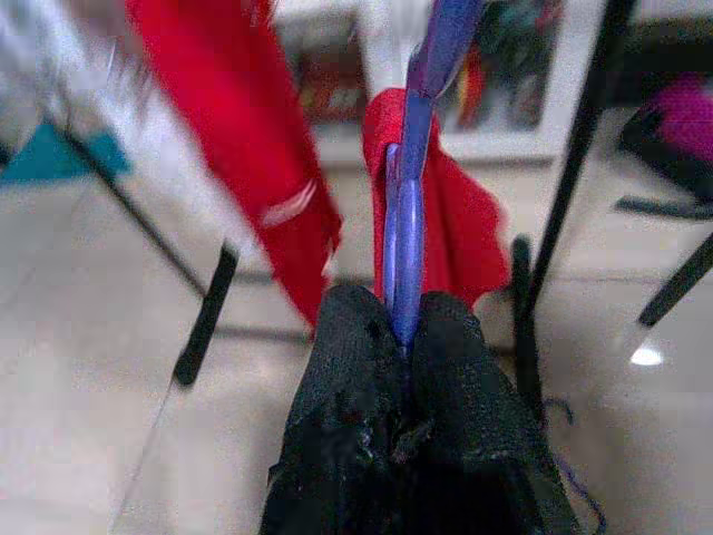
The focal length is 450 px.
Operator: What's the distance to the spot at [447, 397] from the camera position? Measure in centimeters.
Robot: roughly 6.4 cm
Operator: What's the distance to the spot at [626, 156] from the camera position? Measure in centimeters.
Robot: roughly 104.8 cm
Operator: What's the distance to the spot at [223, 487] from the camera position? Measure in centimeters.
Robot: roughly 79.5 cm
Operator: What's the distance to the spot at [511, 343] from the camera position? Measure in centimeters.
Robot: roughly 87.1 cm
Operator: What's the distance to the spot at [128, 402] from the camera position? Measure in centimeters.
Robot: roughly 90.8 cm
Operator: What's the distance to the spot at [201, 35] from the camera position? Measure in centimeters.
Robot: roughly 30.9 cm
